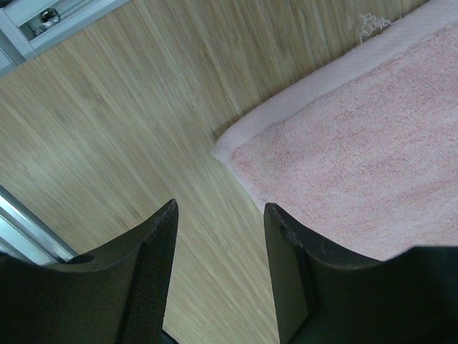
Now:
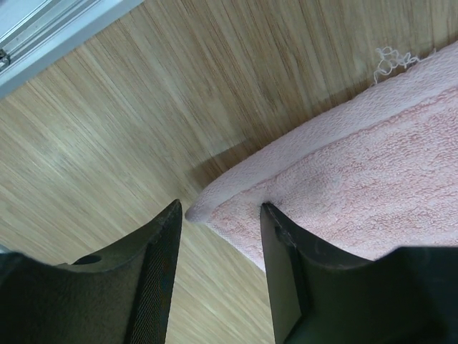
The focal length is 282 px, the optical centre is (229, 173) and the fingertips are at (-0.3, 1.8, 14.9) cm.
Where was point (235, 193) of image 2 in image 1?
[250, 135]
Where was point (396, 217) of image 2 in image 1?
[380, 162]
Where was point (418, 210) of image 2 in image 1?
[397, 155]
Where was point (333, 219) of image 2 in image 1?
[330, 166]
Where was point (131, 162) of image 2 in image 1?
[161, 106]
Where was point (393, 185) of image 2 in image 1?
[377, 132]
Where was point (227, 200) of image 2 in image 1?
[242, 142]
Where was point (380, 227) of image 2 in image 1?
[368, 172]
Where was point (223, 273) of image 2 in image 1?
[228, 228]
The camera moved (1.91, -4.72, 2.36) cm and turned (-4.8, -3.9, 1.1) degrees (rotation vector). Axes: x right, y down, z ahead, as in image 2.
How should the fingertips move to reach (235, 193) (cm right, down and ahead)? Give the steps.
Same point in image 1: (250, 135)
Lens distortion: small
Corrected for the turn = (250, 135) rotated by (4.8, 3.9, -1.1) degrees = (269, 110)
Shift in y = 110 - 193 = -83 px
Pixels from centre = 110 - 173 = -63 px
Depth = (focal length * move down - pixels from centre * move ahead) / shift = (282 * (-4.72) - (-63) * 2.36) / (-83) = (-1331.04 - (-148.68)) / (-83) = -1182.36 / (-83) = 14.2 cm
Right of the camera = (x - centre x) * depth / focal length = (235 - 229) * 14.2 / 282 = 0.3 cm
Down from the camera = (y - centre y) * depth / focal length = (193 - 173) * 14.2 / 282 = 1.0 cm
Offset = (right, down, depth) - fingertips = (0.3, 1.0, 14.2) - (-0.3, 1.8, 14.9) = (0.6, -0.8, -0.7) cm
Between the fingers? maybe
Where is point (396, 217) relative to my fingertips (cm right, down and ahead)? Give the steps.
Same point in image 1: (380, 162)
Lens distortion: small
Corrected for the turn = (380, 162) rotated by (4.8, 3.9, -1.1) degrees = (406, 134)
Shift in y = 134 - 217 = -83 px
Pixels from centre = 134 - 173 = -39 px
Depth = (focal length * move down - pixels from centre * move ahead) / shift = (282 * (-4.72) - (-39) * 2.36) / (-83) = (-1331.04 - (-92.04)) / (-83) = -1239 / (-83) = 14.9 cm
Right of the camera = (x - centre x) * depth / focal length = (396 - 229) * 14.9 / 282 = 8.8 cm
Down from the camera = (y - centre y) * depth / focal length = (217 - 173) * 14.9 / 282 = 2.3 cm
Offset = (right, down, depth) - fingertips = (8.8, 2.3, 14.9) - (-0.3, 1.8, 14.9) = (9.1, 0.5, 0.0) cm
Between the fingers? no
